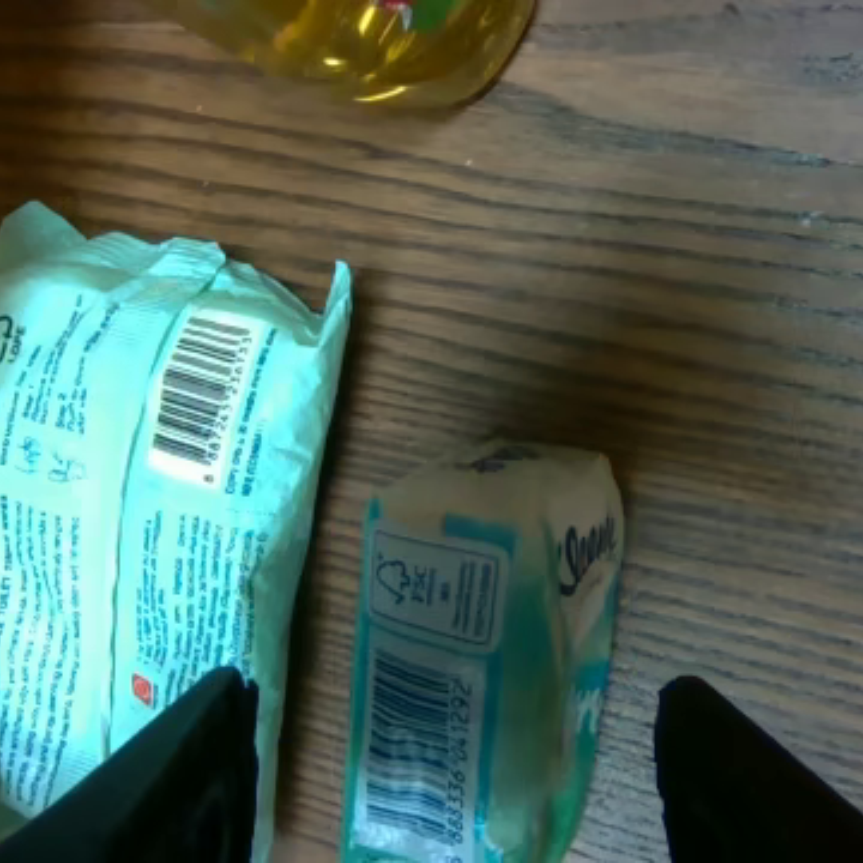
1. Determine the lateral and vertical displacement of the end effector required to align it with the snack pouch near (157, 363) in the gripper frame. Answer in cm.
You'd move 5.5cm to the left and 2.6cm up.
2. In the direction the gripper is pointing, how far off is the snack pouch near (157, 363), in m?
Estimated 0.054m.
